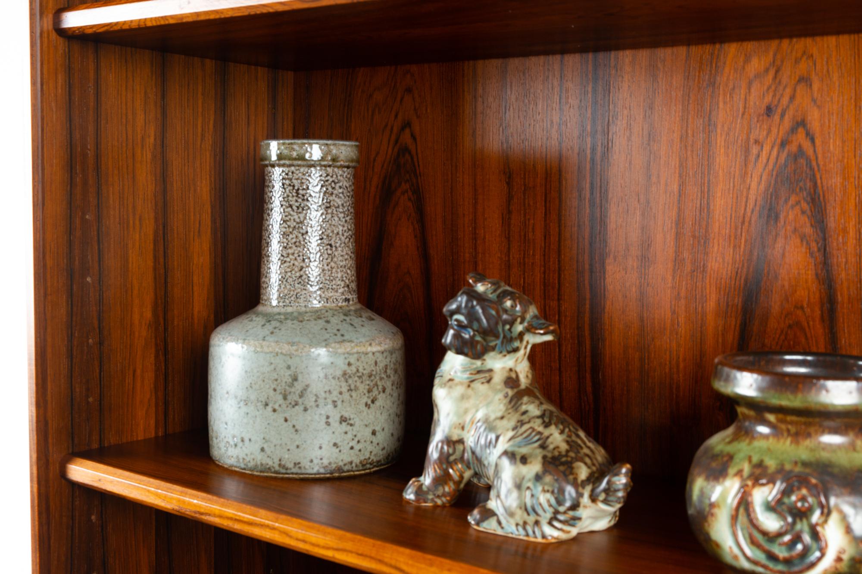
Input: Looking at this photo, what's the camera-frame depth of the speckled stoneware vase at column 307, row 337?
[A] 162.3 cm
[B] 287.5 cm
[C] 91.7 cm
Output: [C] 91.7 cm
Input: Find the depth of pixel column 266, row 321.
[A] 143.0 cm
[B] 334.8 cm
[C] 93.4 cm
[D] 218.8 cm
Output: [C] 93.4 cm
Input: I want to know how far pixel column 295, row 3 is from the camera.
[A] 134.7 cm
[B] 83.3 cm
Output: [B] 83.3 cm
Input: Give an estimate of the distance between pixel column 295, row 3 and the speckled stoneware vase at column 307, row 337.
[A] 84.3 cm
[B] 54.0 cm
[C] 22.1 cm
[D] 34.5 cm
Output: [C] 22.1 cm
